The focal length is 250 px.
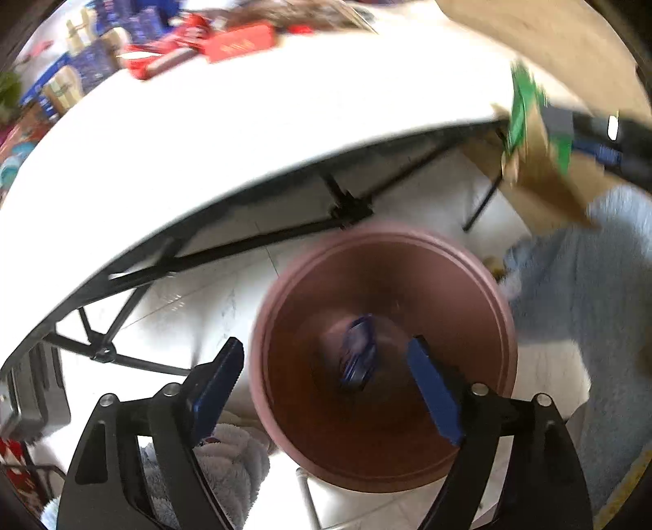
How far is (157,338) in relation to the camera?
1.760 feet

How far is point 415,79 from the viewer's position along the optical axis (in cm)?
10.7

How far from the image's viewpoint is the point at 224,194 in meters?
0.071

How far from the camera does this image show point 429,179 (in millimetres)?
719

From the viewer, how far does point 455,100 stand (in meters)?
0.098

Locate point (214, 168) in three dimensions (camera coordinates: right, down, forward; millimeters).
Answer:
(-39, -36, 77)

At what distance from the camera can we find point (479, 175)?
735 mm

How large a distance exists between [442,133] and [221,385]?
138 millimetres

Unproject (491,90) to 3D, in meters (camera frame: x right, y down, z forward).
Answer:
(0.118, -0.127, 0.112)

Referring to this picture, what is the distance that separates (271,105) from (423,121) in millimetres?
67

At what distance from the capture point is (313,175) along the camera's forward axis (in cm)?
7.9

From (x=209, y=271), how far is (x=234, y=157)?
0.595m

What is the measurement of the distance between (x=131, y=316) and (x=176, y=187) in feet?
2.355

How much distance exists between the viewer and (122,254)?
6.4 cm

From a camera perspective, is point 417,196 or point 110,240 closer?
point 110,240

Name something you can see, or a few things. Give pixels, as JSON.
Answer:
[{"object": "round reddish-brown bin", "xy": [383, 359]}, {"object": "blue wrapper", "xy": [358, 351]}]

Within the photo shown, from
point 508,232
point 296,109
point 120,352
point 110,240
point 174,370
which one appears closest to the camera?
point 110,240

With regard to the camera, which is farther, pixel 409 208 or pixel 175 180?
pixel 409 208
